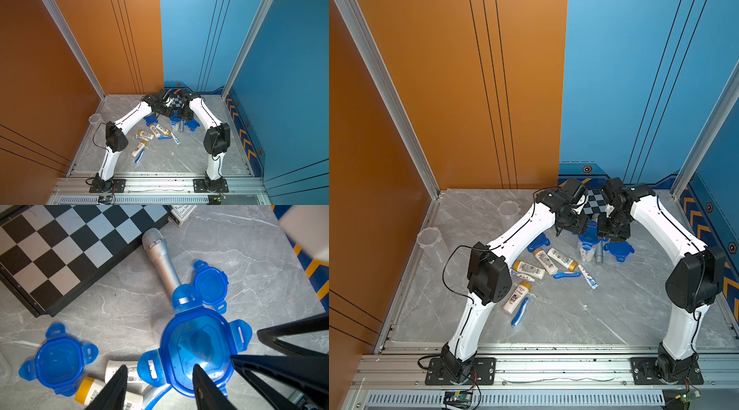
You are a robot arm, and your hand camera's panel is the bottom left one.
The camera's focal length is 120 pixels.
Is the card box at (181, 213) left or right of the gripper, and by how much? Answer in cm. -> 4.8 cm right
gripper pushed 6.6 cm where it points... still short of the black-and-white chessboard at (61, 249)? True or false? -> true
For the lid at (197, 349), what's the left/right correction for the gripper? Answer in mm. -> 37 mm right
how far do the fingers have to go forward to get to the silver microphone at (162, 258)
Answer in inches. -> 7.3 in
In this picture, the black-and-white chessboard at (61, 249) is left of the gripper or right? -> left
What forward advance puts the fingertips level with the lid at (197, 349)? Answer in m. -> 0.023 m
